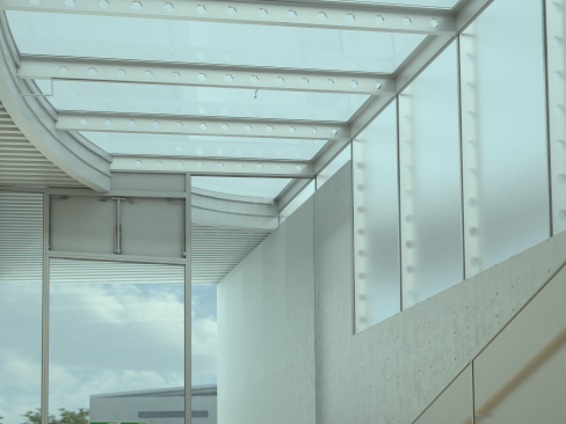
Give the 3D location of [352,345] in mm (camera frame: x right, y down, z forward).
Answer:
(915, 1770, 13004)

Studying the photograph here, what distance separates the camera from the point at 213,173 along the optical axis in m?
15.0

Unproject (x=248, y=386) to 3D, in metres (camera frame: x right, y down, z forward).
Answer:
(-0.51, 2.53, 14.23)

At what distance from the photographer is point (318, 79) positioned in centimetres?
1199

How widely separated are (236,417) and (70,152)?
4285 mm

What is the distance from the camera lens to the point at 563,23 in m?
8.52

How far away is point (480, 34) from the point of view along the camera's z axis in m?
10.1

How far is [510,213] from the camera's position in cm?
906

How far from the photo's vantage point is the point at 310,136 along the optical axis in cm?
1366

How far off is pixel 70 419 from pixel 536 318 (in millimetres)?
9558

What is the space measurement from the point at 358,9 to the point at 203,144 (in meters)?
4.53

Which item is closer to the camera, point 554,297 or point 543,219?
point 554,297

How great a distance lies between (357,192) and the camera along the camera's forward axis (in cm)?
1337

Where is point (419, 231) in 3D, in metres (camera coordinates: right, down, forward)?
(1.52, 0.23, 11.15)

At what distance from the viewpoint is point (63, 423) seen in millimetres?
13426

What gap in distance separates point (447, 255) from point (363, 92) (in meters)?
2.62

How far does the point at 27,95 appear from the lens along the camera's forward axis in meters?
11.0

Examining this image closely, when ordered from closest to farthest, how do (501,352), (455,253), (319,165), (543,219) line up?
(501,352) → (543,219) → (455,253) → (319,165)

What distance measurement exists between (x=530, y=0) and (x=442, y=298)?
2976 mm

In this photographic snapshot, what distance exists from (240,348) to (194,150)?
2.90 meters

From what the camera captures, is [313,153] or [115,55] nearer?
[115,55]

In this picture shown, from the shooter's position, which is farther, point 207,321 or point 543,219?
point 207,321

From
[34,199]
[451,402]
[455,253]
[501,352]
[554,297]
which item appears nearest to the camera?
[554,297]
